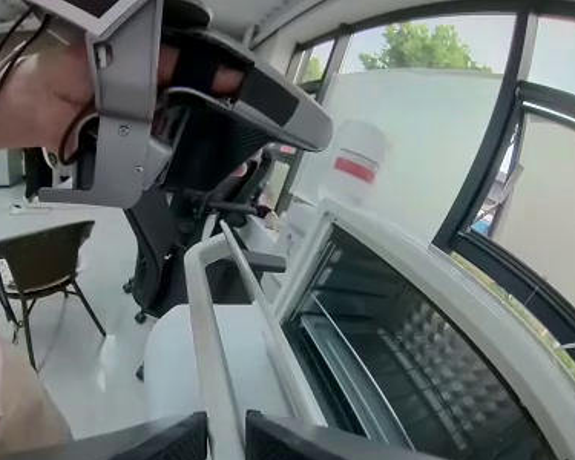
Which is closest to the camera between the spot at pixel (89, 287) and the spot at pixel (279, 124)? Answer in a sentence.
The spot at pixel (279, 124) is closest.
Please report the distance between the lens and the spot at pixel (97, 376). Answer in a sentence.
I'd say 62.4 centimetres.
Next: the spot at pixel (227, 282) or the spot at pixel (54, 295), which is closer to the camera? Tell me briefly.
Closer: the spot at pixel (227, 282)
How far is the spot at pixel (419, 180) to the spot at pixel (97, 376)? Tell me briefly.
Approximately 196.5 centimetres.
